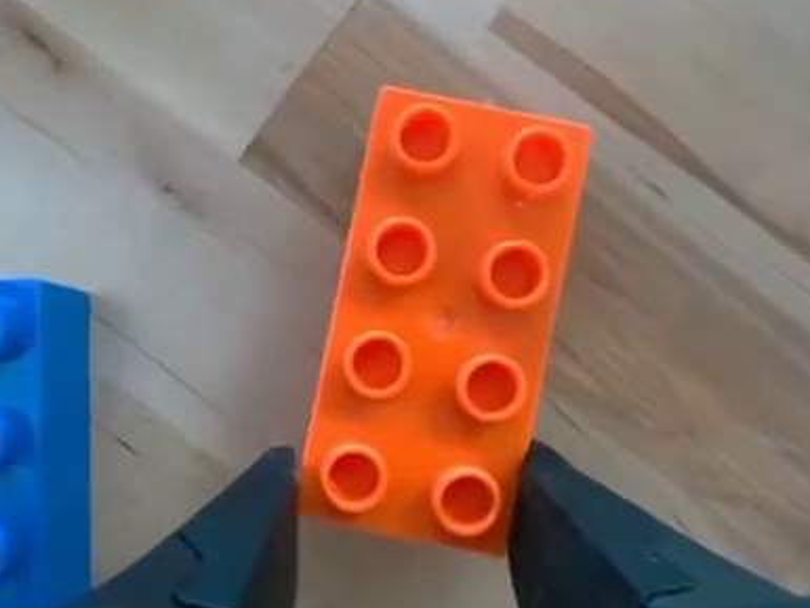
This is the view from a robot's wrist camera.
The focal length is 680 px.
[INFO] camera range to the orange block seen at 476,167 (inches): 4
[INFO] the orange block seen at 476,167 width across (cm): 3
